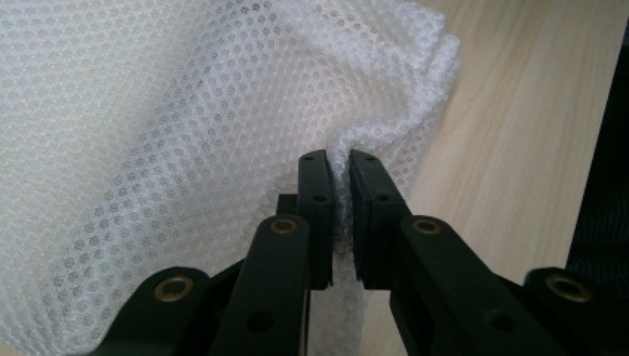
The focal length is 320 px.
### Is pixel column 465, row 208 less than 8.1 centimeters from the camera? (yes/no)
no

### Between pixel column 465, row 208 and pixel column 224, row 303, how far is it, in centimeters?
10.5 centimeters

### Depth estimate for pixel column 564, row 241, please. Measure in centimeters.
13.3 centimeters

